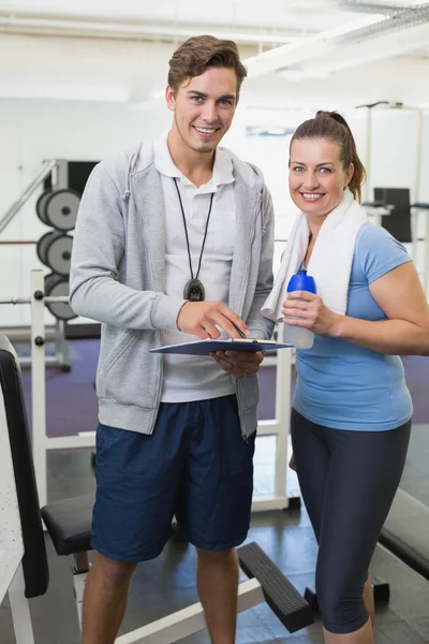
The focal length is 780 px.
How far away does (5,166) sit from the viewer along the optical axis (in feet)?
25.0

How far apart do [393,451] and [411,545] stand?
1.54 meters

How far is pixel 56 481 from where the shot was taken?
3.86 meters

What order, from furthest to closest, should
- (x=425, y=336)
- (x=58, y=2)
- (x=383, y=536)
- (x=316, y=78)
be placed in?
(x=316, y=78), (x=58, y=2), (x=383, y=536), (x=425, y=336)

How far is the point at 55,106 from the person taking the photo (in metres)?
7.71

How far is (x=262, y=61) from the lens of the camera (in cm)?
567

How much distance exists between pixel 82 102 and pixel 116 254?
6454 mm

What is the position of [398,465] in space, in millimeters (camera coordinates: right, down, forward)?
(403, 313, 1713)

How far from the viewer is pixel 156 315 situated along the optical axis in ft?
5.44

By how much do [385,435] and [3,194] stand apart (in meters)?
6.59

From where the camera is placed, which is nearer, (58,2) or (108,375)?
(108,375)

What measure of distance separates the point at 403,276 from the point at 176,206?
1.78ft

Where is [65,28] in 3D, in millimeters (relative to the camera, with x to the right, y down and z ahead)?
(-1373, -2712, 7234)

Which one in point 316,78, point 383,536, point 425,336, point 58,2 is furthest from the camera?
point 316,78

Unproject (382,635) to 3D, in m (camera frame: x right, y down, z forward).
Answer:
(0.53, 1.00, 2.48)

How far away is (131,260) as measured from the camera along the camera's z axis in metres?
1.75

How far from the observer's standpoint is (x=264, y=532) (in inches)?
130

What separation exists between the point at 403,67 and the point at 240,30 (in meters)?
1.71

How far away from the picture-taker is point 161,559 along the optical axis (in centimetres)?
301

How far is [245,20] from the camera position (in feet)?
22.8

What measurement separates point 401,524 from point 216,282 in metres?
1.86

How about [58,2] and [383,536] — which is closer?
[383,536]

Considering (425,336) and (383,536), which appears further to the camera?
(383,536)
